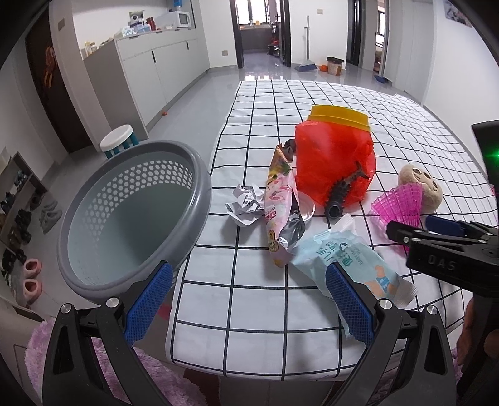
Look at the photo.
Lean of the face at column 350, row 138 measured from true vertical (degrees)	28
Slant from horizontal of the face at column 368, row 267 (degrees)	23
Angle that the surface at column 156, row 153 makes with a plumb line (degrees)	8
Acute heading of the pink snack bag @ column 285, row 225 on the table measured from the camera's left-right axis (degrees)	88
